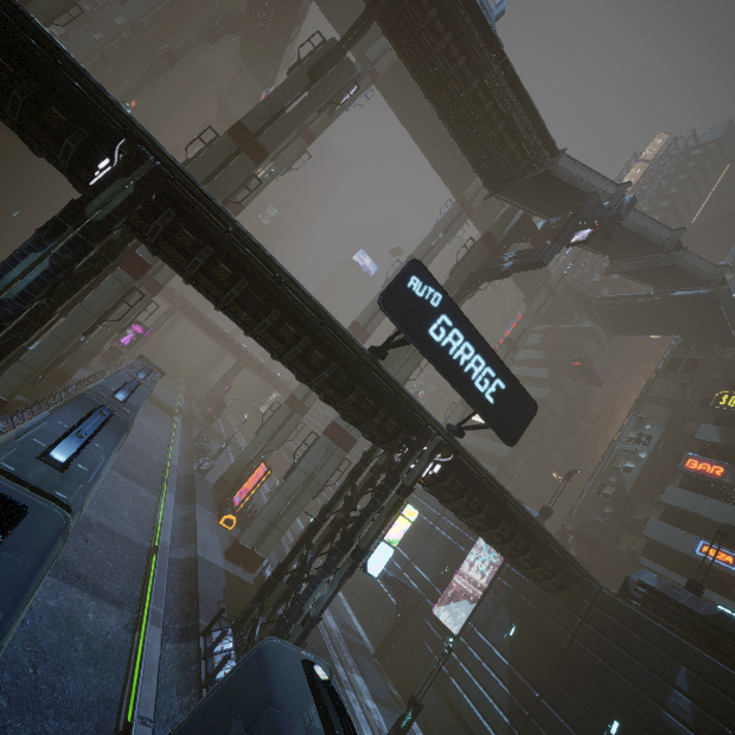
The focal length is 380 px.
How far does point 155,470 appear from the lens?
29846 mm

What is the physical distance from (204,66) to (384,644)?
87.8 metres

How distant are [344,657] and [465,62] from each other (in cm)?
3408

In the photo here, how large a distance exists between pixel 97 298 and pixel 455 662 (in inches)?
1091

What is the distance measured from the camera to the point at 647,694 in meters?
16.0

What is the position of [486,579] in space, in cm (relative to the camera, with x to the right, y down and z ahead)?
(754, 1342, 2404)

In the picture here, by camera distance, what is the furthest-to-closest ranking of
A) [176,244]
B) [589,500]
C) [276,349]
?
[589,500] > [276,349] > [176,244]

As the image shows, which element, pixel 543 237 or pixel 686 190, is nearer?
pixel 543 237

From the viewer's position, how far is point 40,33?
896 centimetres

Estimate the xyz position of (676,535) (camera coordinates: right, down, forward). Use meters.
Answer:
(21.89, 11.92, 26.87)

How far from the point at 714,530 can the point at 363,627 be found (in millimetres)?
25566

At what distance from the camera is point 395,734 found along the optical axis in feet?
56.0

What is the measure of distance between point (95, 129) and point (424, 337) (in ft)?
34.8

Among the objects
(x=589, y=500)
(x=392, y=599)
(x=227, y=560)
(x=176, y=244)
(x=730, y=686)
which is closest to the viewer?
(x=176, y=244)

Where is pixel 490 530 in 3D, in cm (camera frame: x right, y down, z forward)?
(566, 754, 1752)

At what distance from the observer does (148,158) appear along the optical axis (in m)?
10.9

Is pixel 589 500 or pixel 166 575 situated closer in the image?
pixel 166 575

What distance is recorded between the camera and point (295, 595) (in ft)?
48.0

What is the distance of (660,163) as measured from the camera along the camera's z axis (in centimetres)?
5877

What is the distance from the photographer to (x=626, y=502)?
32.3 metres

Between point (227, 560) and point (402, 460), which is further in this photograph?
point (227, 560)

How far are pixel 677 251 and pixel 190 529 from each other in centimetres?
3937

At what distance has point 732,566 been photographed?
23.8 m
